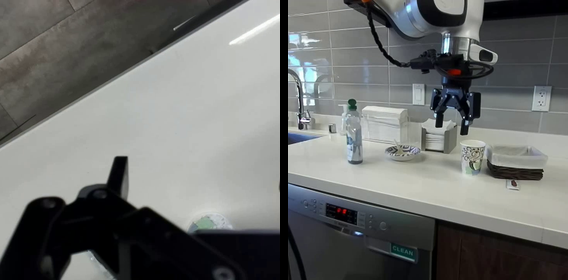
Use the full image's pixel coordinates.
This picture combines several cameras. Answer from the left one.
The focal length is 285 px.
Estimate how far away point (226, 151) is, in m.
0.351
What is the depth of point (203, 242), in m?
0.082
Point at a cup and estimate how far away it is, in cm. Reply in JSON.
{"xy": [209, 221], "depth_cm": 37.9}
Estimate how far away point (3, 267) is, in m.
0.079
